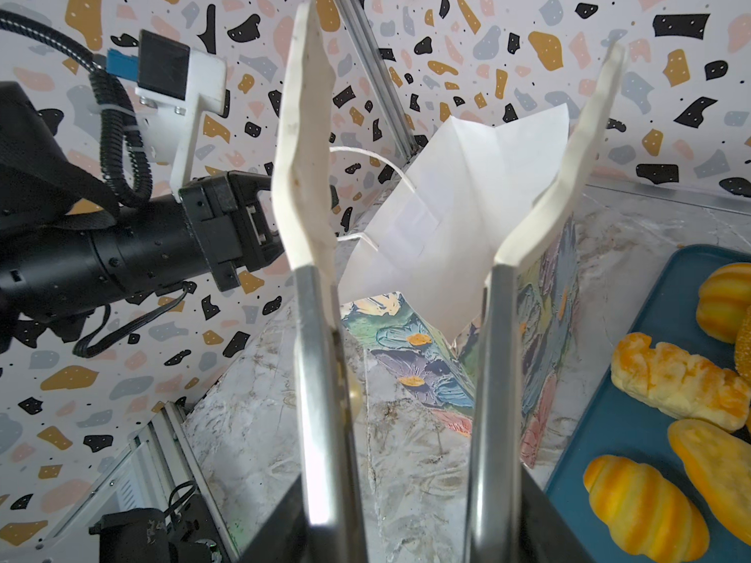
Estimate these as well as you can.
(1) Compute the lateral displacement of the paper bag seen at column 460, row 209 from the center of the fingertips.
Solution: Right: 2.0 inches
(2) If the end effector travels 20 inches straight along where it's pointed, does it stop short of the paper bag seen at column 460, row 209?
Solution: No
